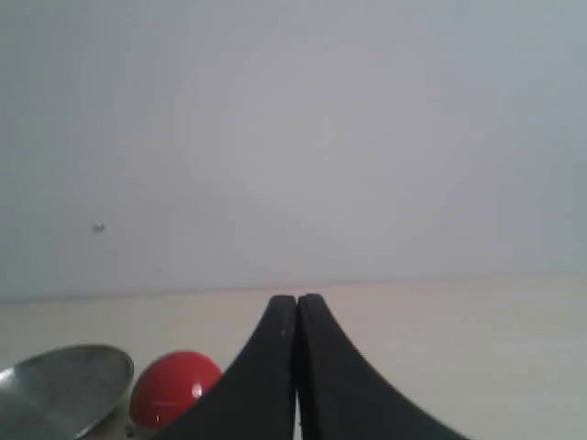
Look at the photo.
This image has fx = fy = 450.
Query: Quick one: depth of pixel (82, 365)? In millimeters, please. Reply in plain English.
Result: Approximately 564 millimetres.
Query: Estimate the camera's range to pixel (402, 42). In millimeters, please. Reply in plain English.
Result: Estimated at 595 millimetres.
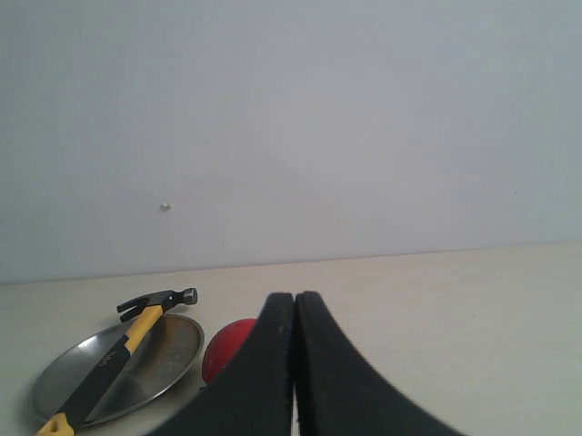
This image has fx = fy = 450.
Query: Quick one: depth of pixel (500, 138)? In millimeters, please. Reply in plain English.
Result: Approximately 605 millimetres.
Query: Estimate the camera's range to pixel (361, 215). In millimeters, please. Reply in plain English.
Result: Estimated at 688 millimetres.
